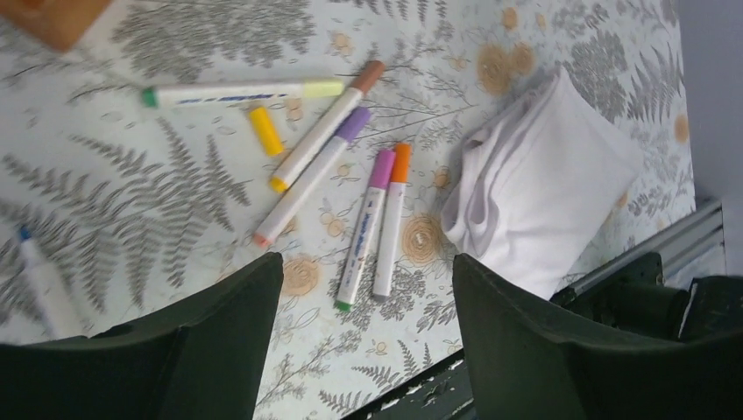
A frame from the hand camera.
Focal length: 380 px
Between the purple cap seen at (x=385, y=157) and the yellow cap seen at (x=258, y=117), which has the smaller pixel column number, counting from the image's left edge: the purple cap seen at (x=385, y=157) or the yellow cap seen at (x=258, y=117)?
the yellow cap
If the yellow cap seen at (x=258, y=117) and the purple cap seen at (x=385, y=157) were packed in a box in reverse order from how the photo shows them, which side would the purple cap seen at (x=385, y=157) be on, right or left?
left
